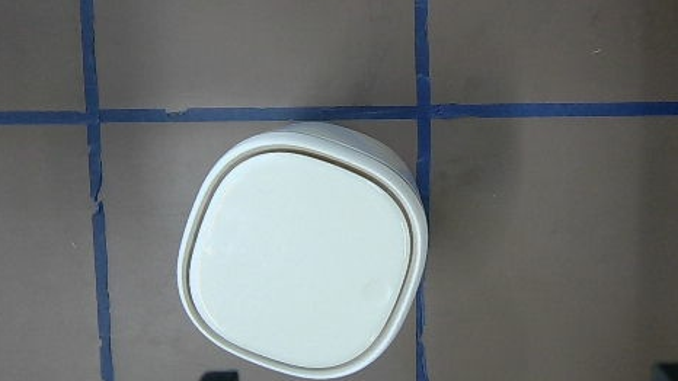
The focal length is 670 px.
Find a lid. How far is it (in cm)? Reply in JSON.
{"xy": [296, 268], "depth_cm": 36.6}
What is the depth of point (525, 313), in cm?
50.9
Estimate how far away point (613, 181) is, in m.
0.495
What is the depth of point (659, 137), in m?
0.490
